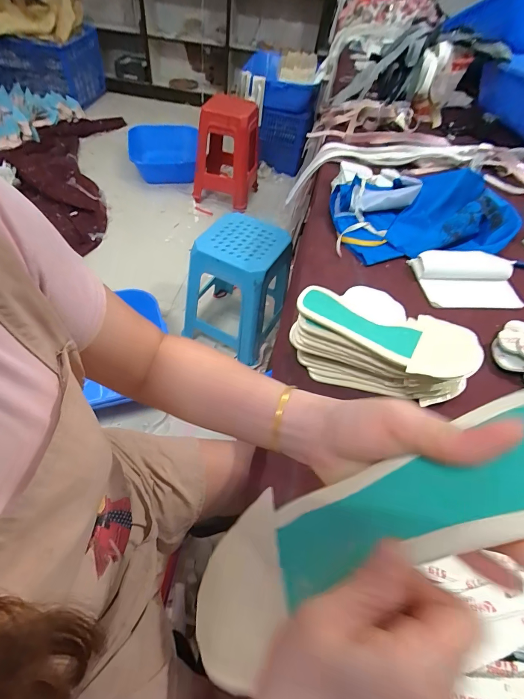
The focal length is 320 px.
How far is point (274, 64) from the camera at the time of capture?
2.198 metres

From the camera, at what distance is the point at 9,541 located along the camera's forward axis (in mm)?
142

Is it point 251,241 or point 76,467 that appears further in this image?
point 251,241

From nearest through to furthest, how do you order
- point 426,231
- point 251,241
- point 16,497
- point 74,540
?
point 16,497, point 74,540, point 426,231, point 251,241

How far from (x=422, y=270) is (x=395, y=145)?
60.6 cm

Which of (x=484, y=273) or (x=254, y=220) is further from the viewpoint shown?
(x=254, y=220)

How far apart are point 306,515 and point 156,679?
0.353m

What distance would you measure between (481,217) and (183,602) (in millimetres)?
1254

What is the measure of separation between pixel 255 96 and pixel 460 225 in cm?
177.5

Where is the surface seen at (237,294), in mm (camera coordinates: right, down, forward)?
(-137, -262, 1607)

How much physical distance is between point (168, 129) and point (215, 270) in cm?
182.0

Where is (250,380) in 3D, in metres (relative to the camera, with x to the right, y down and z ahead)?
(-0.012, 0.028, 0.268)

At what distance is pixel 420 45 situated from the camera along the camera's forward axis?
3.951ft

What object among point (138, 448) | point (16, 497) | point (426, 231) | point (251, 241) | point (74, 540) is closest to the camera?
point (16, 497)

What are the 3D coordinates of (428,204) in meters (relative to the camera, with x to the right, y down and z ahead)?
(0.394, -0.343, 0.853)

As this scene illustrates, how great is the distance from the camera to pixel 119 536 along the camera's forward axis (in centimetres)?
29.6

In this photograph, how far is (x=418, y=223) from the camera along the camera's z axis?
849 mm

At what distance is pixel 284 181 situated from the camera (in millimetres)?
2305

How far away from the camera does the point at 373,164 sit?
1061 mm

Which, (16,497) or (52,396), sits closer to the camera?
(16,497)

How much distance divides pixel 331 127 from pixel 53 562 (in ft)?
4.436

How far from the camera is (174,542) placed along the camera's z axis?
48.1 centimetres

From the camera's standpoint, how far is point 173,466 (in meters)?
0.474
